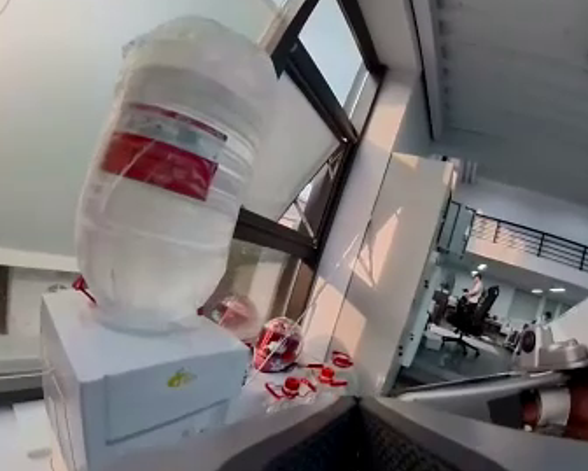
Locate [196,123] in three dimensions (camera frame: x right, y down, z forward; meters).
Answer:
(-0.129, -0.146, 0.343)

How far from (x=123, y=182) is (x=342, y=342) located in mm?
1502

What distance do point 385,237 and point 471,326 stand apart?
3.068m

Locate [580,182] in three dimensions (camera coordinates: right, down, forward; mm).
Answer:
(3256, -775, 2003)

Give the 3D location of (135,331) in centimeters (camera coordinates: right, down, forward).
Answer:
(-23.8, 13.3, 36.0)

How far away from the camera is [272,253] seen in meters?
1.872

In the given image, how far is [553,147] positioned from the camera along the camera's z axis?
1874 mm

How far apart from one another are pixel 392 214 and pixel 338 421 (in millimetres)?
1590

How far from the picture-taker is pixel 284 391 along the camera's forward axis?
95.5 cm

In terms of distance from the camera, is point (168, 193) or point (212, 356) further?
point (212, 356)

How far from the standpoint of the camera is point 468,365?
2677 millimetres

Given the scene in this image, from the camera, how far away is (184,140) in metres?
0.340

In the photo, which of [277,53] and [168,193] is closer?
[168,193]

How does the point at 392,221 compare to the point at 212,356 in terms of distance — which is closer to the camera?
the point at 212,356

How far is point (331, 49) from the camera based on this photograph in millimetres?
1509

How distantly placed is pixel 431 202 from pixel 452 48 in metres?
1.334

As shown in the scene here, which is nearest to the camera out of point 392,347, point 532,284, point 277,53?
point 277,53

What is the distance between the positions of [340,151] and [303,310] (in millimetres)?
1099

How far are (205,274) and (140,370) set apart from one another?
166 mm

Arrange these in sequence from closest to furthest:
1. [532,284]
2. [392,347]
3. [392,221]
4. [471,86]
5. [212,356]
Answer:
1. [212,356]
2. [392,347]
3. [392,221]
4. [471,86]
5. [532,284]

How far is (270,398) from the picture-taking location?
0.968m

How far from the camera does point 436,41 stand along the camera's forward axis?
1.528m

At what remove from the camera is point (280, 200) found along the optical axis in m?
1.656
